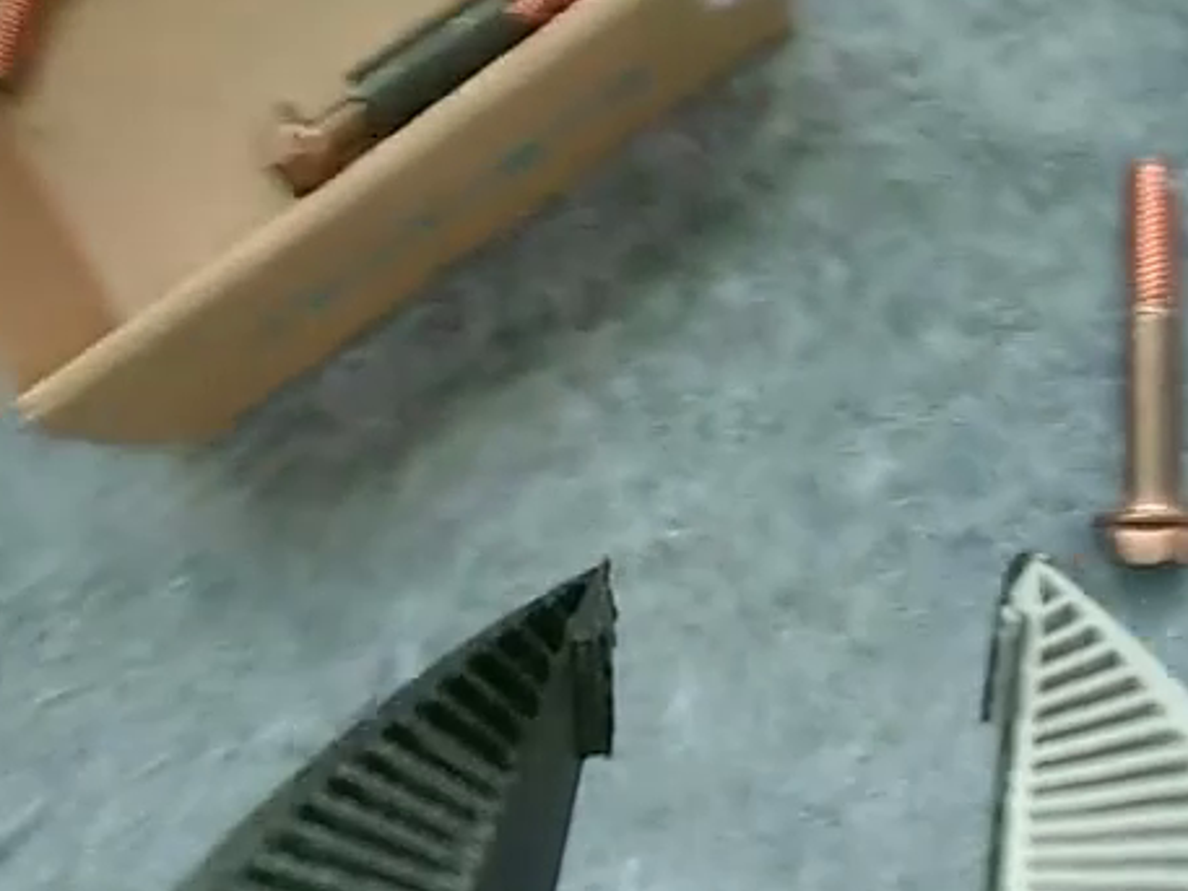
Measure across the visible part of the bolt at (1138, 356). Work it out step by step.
Actual size ≈ 6.3 cm
Opposite edges: (1125, 226), (1159, 565)
Size in the image = √((1159 - 1125)² + (565 - 226)²) = 341 px
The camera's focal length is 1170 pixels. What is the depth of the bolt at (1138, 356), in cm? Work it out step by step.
Distance = focal length × actual size / size in the image = 1170 × 6.3 / 341 = 21.6 cm
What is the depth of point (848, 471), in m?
0.222
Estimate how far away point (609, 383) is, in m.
0.231
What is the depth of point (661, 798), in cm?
22.0
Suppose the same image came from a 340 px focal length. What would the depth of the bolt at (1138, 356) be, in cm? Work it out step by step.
Distance = focal length × actual size / size in the image = 340 × 6.3 / 341 = 6.3 cm
